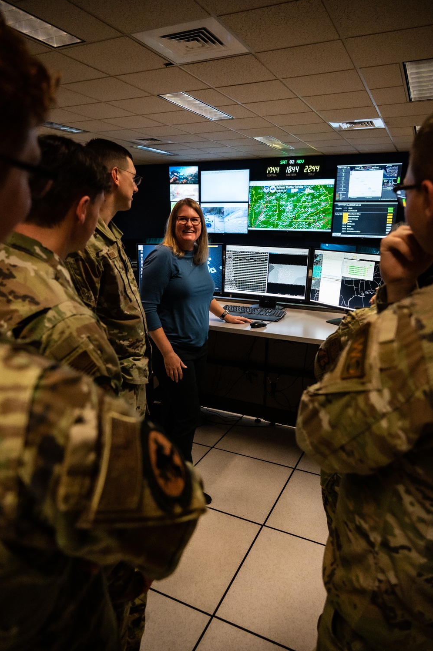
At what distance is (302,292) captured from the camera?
3.13 meters

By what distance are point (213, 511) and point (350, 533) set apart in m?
1.60

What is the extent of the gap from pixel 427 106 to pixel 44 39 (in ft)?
10.7

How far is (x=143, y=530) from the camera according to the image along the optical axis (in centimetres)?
45

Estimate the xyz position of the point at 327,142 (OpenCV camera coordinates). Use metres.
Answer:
(1.49, -2.46, 5.30)

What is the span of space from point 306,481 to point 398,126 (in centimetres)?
399

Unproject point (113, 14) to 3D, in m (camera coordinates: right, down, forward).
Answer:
(-0.57, -1.72, 2.17)

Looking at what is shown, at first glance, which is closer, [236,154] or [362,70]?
[362,70]

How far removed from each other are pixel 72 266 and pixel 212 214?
18.2ft

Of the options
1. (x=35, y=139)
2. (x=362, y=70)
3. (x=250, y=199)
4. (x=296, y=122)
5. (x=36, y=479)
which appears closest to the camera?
(x=36, y=479)

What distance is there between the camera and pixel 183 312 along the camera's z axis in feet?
7.35

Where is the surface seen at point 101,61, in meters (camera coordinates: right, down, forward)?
(-0.83, -1.90, 2.83)

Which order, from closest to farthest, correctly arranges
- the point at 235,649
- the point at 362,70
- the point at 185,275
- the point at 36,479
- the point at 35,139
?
the point at 36,479 < the point at 35,139 < the point at 235,649 < the point at 185,275 < the point at 362,70

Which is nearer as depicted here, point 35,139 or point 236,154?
point 35,139

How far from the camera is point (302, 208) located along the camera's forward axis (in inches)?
237

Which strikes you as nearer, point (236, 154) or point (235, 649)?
point (235, 649)

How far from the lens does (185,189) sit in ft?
24.0

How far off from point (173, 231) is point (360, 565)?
195 centimetres

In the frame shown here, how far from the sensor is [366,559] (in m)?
0.72

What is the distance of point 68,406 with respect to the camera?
398mm

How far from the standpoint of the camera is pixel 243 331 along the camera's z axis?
2.66m

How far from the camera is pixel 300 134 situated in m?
4.91

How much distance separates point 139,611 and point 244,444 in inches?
68.4
